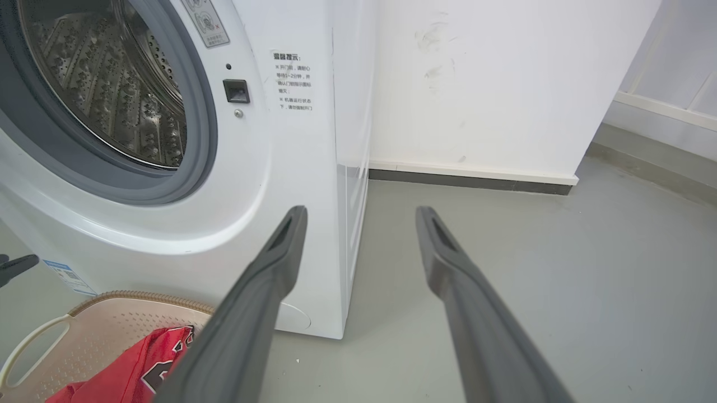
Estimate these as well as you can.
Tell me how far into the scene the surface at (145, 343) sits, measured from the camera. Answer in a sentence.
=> From where the picture was taken, the surface at (145, 343) is about 16.7 inches away.
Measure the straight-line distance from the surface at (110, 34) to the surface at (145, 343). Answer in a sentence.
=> distance from the surface at (110, 34) to the surface at (145, 343) is roughly 25.0 inches
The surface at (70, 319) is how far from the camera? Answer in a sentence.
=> The photo places the surface at (70, 319) at a depth of 16.5 inches.
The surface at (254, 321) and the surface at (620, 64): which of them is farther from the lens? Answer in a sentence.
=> Out of the surface at (254, 321) and the surface at (620, 64), the one further from the camera is the surface at (620, 64).
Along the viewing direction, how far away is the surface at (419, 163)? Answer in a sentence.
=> From where the picture was taken, the surface at (419, 163) is about 37.2 inches away.
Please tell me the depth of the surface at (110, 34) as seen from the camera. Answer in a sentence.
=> From the lens, the surface at (110, 34) is about 22.4 inches away.
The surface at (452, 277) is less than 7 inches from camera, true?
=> Yep.
